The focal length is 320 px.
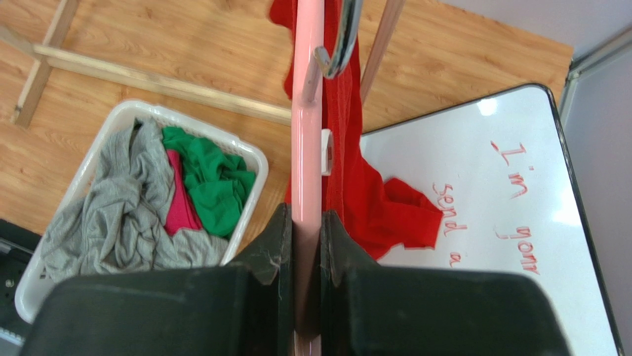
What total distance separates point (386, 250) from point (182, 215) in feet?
1.019

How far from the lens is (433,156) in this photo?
1.534ft

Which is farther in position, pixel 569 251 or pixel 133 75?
pixel 133 75

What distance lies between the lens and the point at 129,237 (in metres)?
0.456

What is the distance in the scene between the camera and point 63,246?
444 millimetres

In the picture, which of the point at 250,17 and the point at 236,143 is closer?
the point at 236,143

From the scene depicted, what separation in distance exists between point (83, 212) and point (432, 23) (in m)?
0.690

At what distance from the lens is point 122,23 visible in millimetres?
626

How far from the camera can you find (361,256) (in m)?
0.089

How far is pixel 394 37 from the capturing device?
0.622 metres

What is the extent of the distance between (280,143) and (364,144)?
0.154 meters

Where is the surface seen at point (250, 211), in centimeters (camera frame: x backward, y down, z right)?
(-45.9, 5.0, -8.8)

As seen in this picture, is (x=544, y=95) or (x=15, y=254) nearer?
(x=544, y=95)

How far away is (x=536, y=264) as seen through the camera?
15.30 inches

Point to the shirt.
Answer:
[356,185]

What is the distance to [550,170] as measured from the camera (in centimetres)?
38.6

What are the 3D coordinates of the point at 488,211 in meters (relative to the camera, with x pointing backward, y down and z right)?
(-0.422, 0.046, 0.236)

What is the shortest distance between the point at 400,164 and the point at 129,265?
42.7cm
